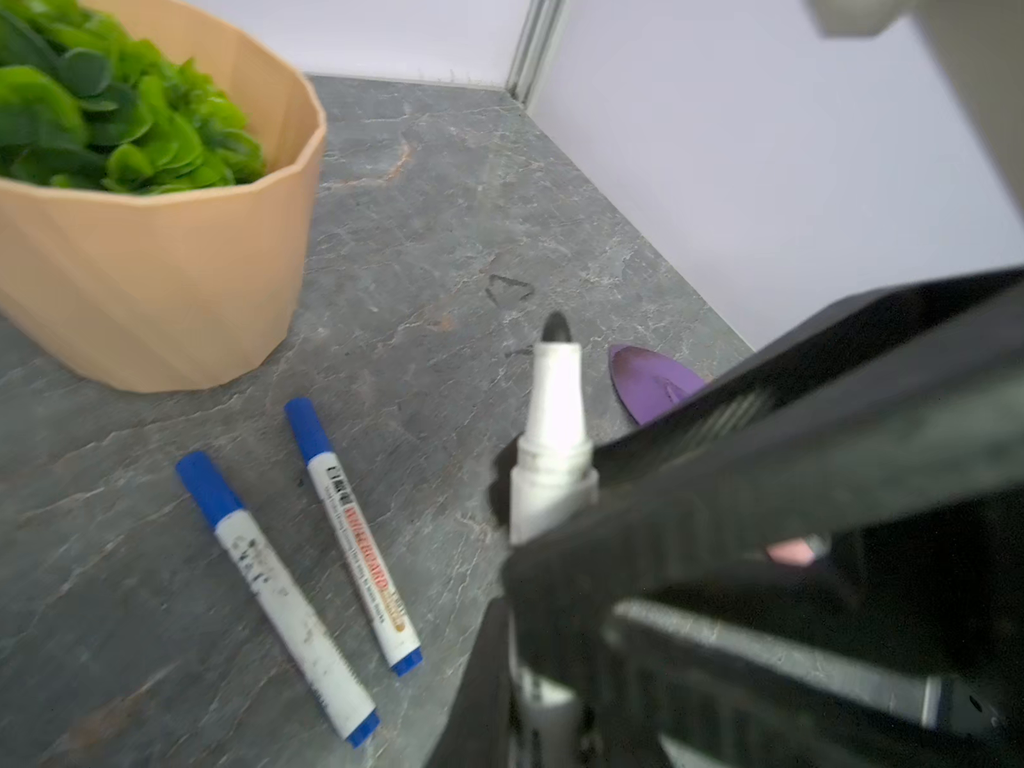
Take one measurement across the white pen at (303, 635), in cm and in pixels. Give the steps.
True size ≈ 13.6 cm
Edges: (187, 455), (368, 736)
Apparent size = √((368 − 187)² + (736 − 455)²) = 334 px
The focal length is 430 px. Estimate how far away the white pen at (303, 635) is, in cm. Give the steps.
Depth = focal length × true size / apparent size = 430 × 13.6 / 334 = 17.5 cm
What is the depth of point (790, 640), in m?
0.067
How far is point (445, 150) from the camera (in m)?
0.445
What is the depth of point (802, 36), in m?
0.408
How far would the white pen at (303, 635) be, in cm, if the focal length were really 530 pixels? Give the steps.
Depth = focal length × true size / apparent size = 530 × 13.6 / 334 = 21.6 cm
